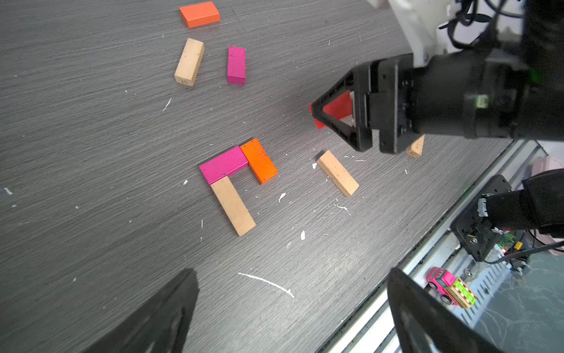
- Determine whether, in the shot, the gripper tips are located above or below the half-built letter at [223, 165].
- Below.
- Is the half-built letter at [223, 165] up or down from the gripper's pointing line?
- Down.
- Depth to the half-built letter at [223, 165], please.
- 272 millimetres.
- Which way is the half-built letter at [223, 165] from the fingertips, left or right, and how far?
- 87 millimetres left.
